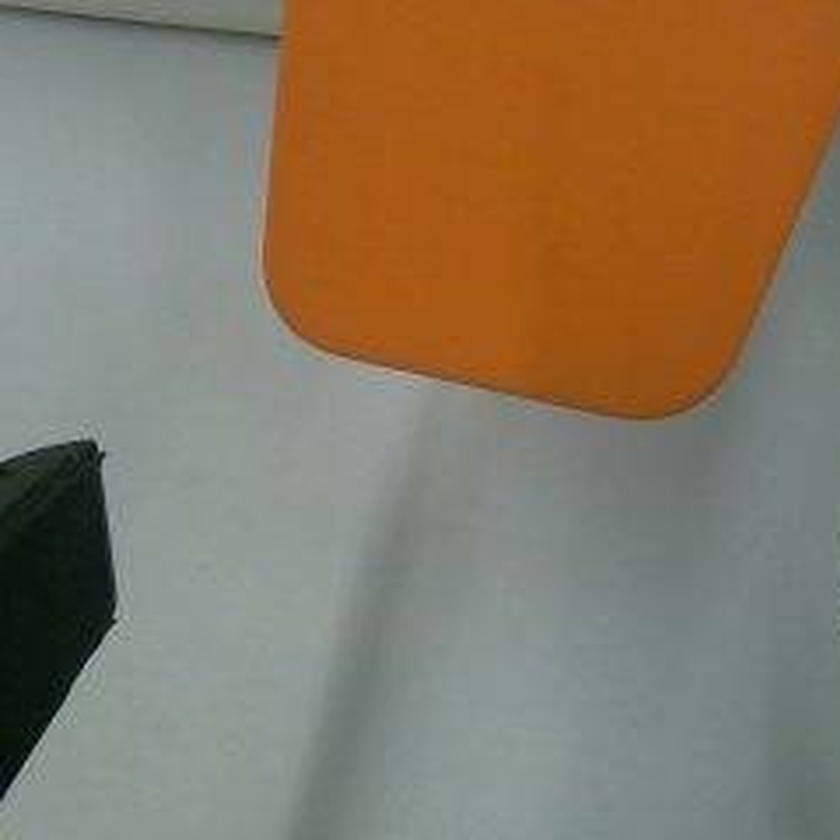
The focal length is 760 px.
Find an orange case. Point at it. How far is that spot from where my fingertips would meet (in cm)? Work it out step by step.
Where the fingertips would meet: pixel (464, 470), depth ~ 11.4 cm
Orange case: pixel (544, 162), depth ~ 10.6 cm
Ahead = object depth - fingertip depth = 10.6 - 11.4 = -0.8 cm
Right of the fingertips ~ 1.1 cm
Down from the fingertips ~ -4.4 cm
Straight-line distance = sqrt(ahead**2 + right**2 + down**2) = sqrt((-0.8)**2 + 1.1**2 + (-4.4)**2) = 4.6 cm
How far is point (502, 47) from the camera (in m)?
0.101
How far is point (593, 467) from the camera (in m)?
0.194
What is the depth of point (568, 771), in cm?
16.4
